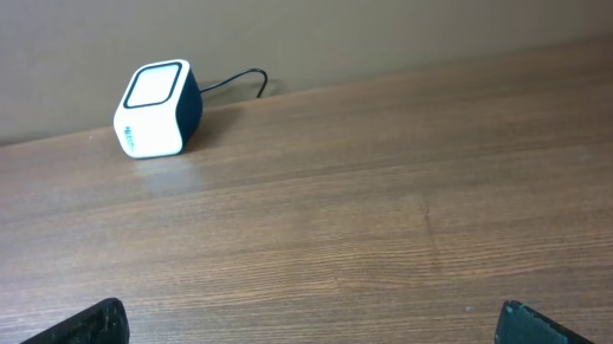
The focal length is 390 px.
**Question:** In this photo, does the spot at (514, 235) lie less than 50 cm from the point the shot was taken from?
**Answer:** Yes.

**Question:** In this photo, does the spot at (526, 264) lie less than 54 cm from the point the shot was taken from?
**Answer:** Yes.

**Question:** In this photo, does the spot at (507, 13) lie less than 100 cm from the point the shot was taken from?
**Answer:** Yes.

**Question:** In this photo, does the spot at (607, 238) lie less than 20 cm from the point the shot was taken from?
**Answer:** No.

**Question:** In this photo, does the spot at (452, 69) lie less than 80 cm from the point the shot was taken from?
**Answer:** Yes.

**Question:** In this photo, does the spot at (88, 111) lie less than 100 cm from the point the shot was taken from?
**Answer:** Yes.

**Question:** Could you estimate how far the spot at (238, 215) is from the camera? Answer in a sentence.
**Answer:** The spot at (238, 215) lies at roughly 37.3 cm from the camera.

